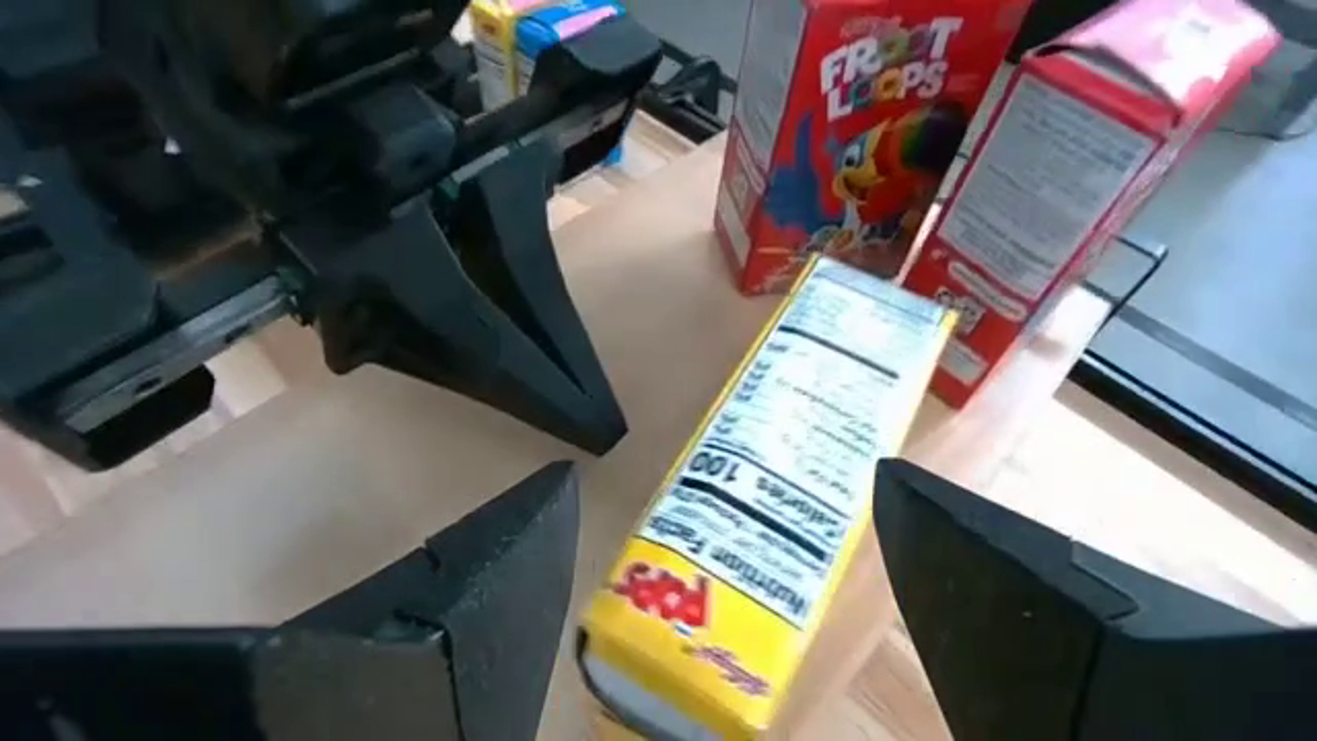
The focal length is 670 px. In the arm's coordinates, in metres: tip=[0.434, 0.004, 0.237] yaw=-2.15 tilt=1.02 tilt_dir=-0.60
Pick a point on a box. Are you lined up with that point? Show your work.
Box: pixel (706, 610)
Where the gripper would land if it went straight down: (724, 537)
Gap right in the picture ≈ -0.003 m
Gap up in the picture ≈ -0.013 m
Picture right, in the arm's axes = (cos(yaw), sin(yaw)) = (cos(-2.15), sin(-2.15)) = (-0.547, -0.837)
Picture up, in the arm's axes = (-sin(yaw), cos(yaw)) = (0.837, -0.547)
Move = gap right · picture right + gap up · picture up = -0.003 · (-0.547, -0.837) + (-0.013) · (0.837, -0.547) = (-0.009, 0.010) m
Goal = tip + move = (0.434, 0.004) + (-0.009, 0.010) = (0.425, 0.014) m
Distance to move = √((-0.009)² + 0.010²) = 0.013 m
Lined up (within 0.02 m)? 0.013 < 0.02, so yes
